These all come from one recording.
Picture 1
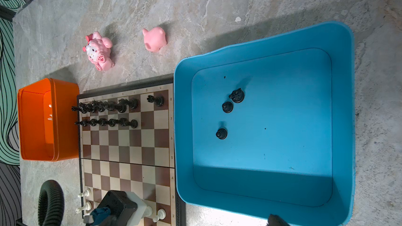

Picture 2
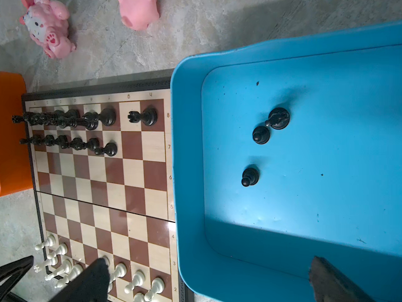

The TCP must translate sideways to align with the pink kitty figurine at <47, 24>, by 190 mm to the left.
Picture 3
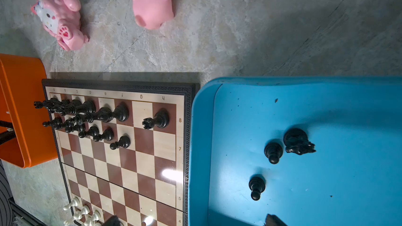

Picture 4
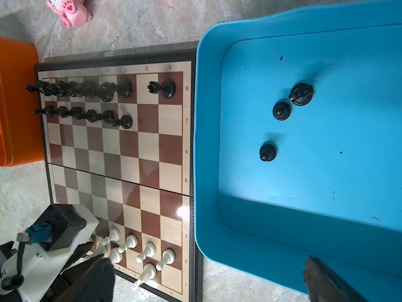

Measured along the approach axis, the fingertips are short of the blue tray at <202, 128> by 108 mm.
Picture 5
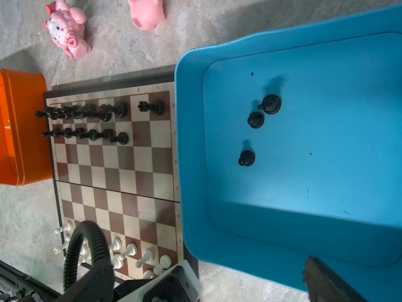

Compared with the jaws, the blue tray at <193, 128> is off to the left.
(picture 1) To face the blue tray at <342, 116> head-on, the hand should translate 152 mm to the right and 30 mm up.
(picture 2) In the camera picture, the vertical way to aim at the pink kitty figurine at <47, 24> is up.
